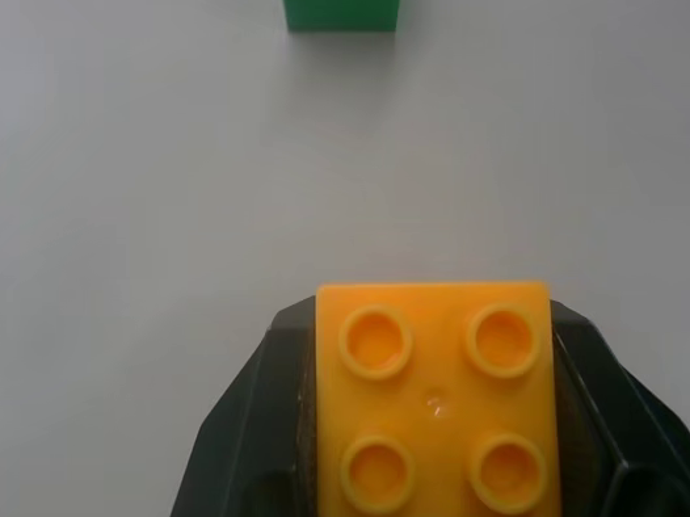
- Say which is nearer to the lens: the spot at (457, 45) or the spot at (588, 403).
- That's the spot at (588, 403).
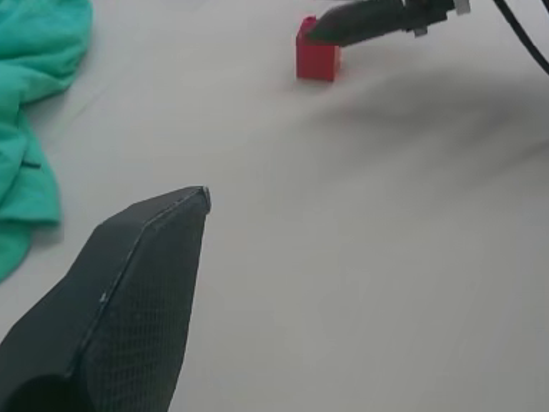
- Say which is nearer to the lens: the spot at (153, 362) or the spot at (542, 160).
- That's the spot at (153, 362).
